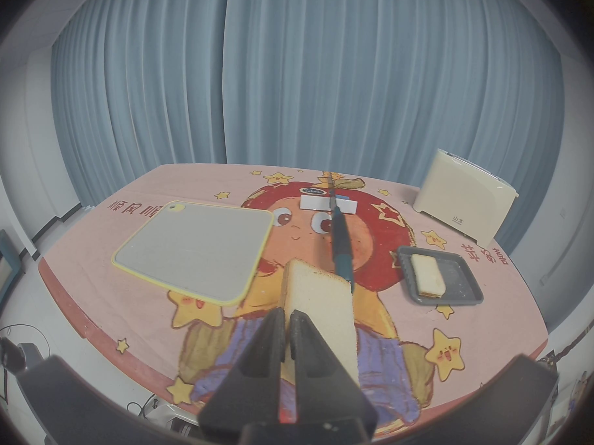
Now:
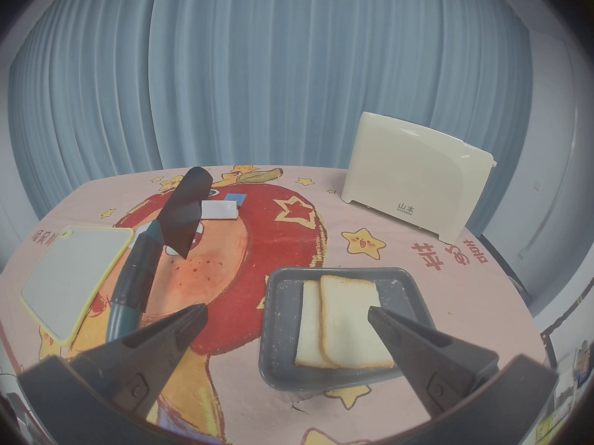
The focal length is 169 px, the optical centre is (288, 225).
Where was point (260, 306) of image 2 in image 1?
[393, 266]
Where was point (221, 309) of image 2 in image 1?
[373, 267]
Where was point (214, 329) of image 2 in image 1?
[374, 277]
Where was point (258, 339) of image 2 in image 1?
[399, 282]
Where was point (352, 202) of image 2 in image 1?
[421, 212]
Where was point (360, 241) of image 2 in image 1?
[432, 238]
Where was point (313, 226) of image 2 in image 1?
[403, 225]
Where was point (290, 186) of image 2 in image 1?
[376, 195]
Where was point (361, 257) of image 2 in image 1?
[434, 247]
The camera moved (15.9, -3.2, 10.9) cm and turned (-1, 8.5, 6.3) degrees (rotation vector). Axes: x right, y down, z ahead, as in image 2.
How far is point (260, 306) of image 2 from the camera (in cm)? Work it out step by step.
Same point in image 1: (393, 266)
Lens distortion: too large to triangulate
Depth by eye ≈ 14.7 cm
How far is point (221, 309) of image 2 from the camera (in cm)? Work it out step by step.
Same point in image 1: (373, 267)
Lens distortion: too large to triangulate
Depth by eye ≈ 14.1 cm
